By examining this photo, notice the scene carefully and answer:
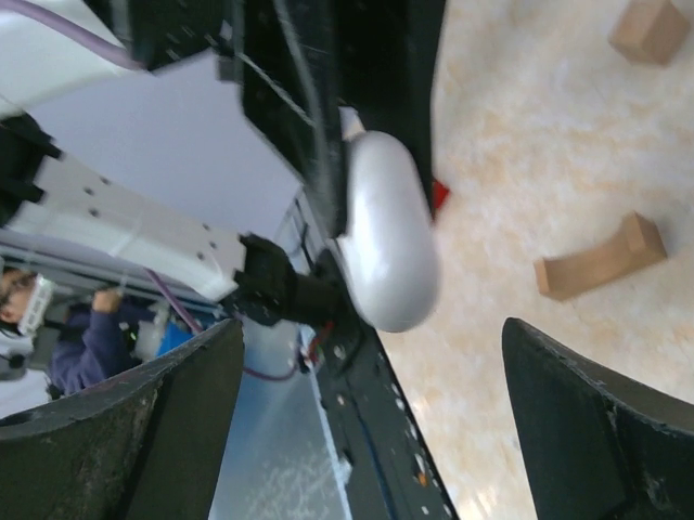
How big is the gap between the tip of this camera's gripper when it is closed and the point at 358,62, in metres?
0.105

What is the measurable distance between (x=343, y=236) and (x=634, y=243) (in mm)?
196

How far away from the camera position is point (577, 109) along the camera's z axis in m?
0.349

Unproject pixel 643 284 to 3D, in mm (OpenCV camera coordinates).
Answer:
(179, 15, 268)

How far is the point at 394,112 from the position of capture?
0.162 metres

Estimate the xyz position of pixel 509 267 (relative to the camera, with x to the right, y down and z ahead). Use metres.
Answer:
(0.131, 0.006, 0.368)

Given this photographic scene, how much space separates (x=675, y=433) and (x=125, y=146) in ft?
2.605

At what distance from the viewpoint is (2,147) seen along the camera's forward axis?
0.386 metres

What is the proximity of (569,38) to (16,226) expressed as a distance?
488 millimetres

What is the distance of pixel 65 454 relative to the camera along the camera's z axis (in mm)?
66

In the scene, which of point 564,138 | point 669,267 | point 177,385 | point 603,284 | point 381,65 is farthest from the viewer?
point 564,138

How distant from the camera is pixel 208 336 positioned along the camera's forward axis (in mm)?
125

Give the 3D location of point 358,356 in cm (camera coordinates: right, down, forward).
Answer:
(1.4, 10.8, 52.3)

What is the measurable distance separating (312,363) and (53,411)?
1.774 feet

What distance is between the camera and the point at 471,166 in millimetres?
448

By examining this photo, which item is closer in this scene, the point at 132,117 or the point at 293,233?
the point at 132,117

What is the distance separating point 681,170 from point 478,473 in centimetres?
24.8

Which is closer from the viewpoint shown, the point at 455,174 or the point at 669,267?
the point at 669,267

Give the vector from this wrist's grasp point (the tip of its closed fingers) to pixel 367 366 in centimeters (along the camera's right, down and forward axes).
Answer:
(1.4, 9.3, 35.5)

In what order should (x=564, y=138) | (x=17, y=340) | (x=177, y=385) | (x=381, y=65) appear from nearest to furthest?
(x=177, y=385)
(x=381, y=65)
(x=564, y=138)
(x=17, y=340)

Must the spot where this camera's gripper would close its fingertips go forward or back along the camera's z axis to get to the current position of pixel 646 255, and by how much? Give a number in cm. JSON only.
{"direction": "forward", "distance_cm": 10.7}

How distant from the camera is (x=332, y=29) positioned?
5.68 inches

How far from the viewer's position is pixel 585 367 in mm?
97

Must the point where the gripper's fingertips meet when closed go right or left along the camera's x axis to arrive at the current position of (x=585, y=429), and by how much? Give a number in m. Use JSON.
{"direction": "right", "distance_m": 0.037}

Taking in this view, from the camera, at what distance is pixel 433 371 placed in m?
0.413

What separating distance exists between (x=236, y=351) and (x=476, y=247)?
1.009ft

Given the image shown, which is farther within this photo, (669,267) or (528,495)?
(528,495)
